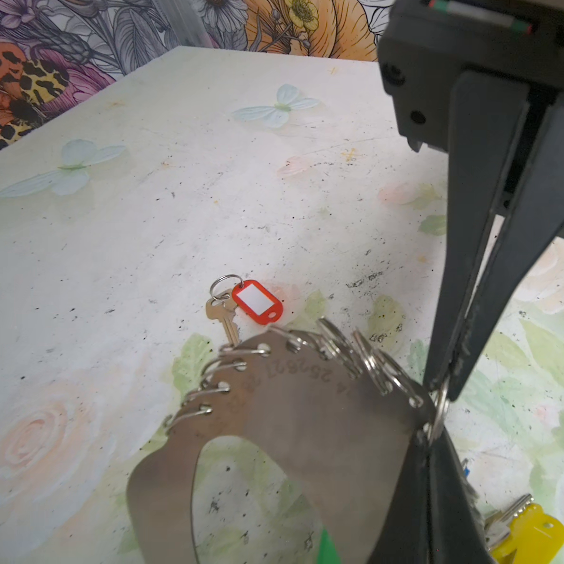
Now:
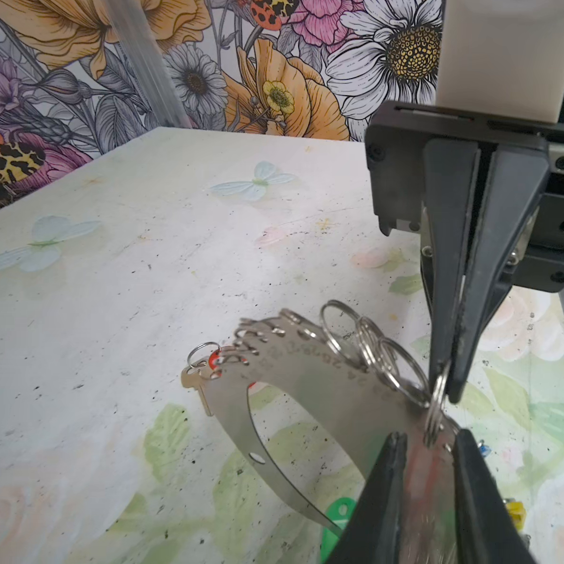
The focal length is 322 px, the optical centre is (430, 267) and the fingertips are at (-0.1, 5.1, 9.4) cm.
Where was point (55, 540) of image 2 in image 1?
[95, 454]
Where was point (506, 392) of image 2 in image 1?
[544, 347]
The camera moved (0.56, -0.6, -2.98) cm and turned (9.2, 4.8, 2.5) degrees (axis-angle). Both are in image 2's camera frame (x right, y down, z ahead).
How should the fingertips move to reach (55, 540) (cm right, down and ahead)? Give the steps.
In image 1: (95, 454)
Lens distortion: small
Without the rotation = (95, 454) rotated by (-9.2, -4.8, -2.5) degrees = (-6, 577)
Disparity in x = -6 - 55 = -61 px
Pixels from centre = -6 - 430 = -436 px
Depth = (focal length * move right - pixels from centre * move ahead) / disparity = (322 * 0.56 - (-436) * (-2.98)) / (-61) = (180.32 - 1299.28) / (-61) = -1118.96 / (-61) = 18.3 cm
Right of the camera ~ -21.3 cm
Down from the camera ~ 14.6 cm
Offset = (right, down, depth) - fingertips = (-21.3, 14.6, 18.3) - (-0.1, 5.1, 9.4) = (-21.2, 9.5, 8.9) cm
Is that point where the fingertips would close? no
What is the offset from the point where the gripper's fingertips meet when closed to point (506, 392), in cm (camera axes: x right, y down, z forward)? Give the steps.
In image 1: (544, 347)
Lens distortion: small
Without the rotation = (544, 347) rotated by (-9.2, -4.8, -2.5) degrees = (524, 397)
Disparity in x = 524 - 506 = 18 px
Pixels from centre = 524 - 430 = 94 px
Depth = (focal length * move right - pixels from centre * move ahead) / disparity = (322 * 0.56 - 94 * (-2.98)) / 18 = (180.32 - (-280.12)) / 18 = 460.44 / 18 = 25.6 cm
Right of the camera ~ 6.1 cm
Down from the camera ~ 9.3 cm
Offset = (right, down, depth) - fingertips = (6.1, 9.3, 25.6) - (-0.1, 5.1, 9.4) = (6.2, 4.2, 16.2) cm
Is that point where the fingertips would close? no
